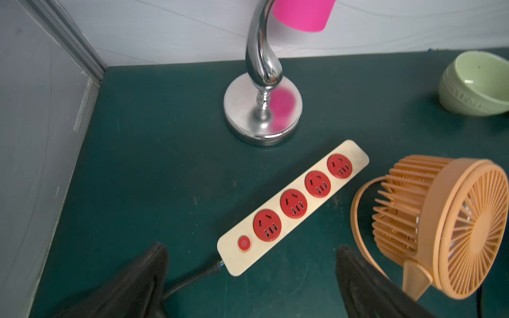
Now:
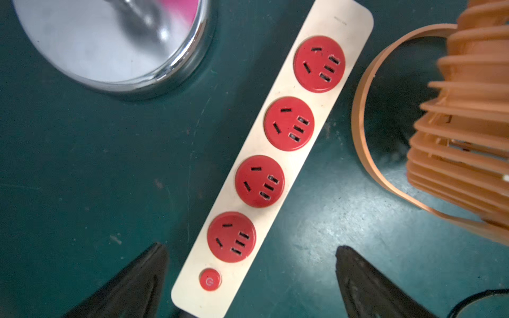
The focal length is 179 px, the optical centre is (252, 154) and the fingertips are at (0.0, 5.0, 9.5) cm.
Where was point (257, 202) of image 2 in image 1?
[288, 213]
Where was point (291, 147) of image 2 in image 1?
[315, 194]
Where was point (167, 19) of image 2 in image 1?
[271, 121]
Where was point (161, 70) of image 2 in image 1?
[258, 135]
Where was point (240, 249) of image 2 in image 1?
[269, 233]
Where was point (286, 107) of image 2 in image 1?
[319, 176]
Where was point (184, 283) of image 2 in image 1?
[228, 238]
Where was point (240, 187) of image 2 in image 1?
[282, 200]
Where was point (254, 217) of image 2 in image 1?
[283, 221]
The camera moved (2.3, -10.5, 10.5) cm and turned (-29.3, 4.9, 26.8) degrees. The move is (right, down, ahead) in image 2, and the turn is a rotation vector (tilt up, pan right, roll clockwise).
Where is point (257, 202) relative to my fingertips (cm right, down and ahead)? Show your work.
Same point in image 1: (288, 213)
Lens distortion: small
With the camera's turn undone = (288, 213) rotated by (29.3, -4.9, -26.8) degrees = (273, 104)
Parallax in y = 104 − 202 = -98 px
Pixels from centre = 104 − 154 = -50 px
Depth = (focal length × move down − pixels from centre × move ahead) ÷ parallax = (179 × (-10.5) − (-50) × 10.5) ÷ (-98) = (-1879.5 − (-525)) ÷ (-98) = -1354.5 ÷ (-98) = 13.8 cm
Right of the camera ≈ 0.4 cm
Down from the camera ≈ 3.5 cm
From the fingertips = (right, down, depth) − fingertips = (0.4, 3.5, 13.8) − (0.0, 5.0, 9.5) = (0.4, -1.5, 4.3) cm
Would closing now pinch that exact spot? no
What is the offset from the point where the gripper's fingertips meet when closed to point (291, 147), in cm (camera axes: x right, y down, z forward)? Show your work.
Same point in image 1: (315, 194)
Lens distortion: small, but non-square pixels can throw off triangulation
Depth ≈ 12.9 cm
Right of the camera = (x − centre x) × depth ÷ focal length = (291 − 252) × 12.9 ÷ 179 = 2.8 cm
Down from the camera = (y − centre y) × depth ÷ focal length = (147 − 154) × 12.9 ÷ 179 = -0.5 cm
From the fingertips = (right, down, depth) − fingertips = (2.8, -0.5, 12.9) − (0.0, 5.0, 9.5) = (2.8, -5.5, 3.4) cm
Would closing now pinch that exact spot? no
